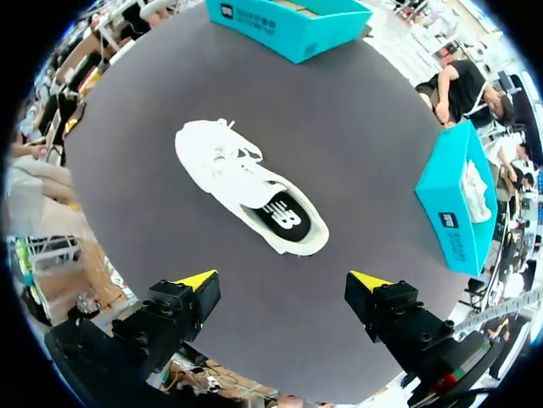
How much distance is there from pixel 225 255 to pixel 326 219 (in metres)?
0.20

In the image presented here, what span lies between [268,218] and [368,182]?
0.22m

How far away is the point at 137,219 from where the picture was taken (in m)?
0.27

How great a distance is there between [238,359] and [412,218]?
0.54 meters

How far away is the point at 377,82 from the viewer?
0.34 metres

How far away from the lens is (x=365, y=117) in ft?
1.11

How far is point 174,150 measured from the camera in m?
0.28

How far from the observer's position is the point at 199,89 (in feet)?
0.94

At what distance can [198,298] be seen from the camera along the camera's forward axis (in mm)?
84

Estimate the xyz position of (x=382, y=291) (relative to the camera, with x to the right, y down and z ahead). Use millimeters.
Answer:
(46, 38, 67)

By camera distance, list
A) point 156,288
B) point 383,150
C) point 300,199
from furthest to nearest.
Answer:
point 383,150
point 300,199
point 156,288

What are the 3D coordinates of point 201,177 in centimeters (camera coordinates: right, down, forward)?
(-11.6, -4.5, 23.1)

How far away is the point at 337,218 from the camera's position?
12.93 inches

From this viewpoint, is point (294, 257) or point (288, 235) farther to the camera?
point (294, 257)

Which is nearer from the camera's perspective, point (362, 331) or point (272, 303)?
point (272, 303)

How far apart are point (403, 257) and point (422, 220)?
0.363 ft

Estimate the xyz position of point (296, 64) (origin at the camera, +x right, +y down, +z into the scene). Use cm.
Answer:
(2.9, -33.6, 31.4)

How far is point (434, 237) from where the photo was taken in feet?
1.23

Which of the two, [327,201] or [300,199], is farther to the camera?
[327,201]

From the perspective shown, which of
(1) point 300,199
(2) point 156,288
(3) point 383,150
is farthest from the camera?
(3) point 383,150

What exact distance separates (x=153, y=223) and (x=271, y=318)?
29.9cm

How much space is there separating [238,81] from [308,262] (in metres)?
0.40

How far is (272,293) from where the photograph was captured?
313mm
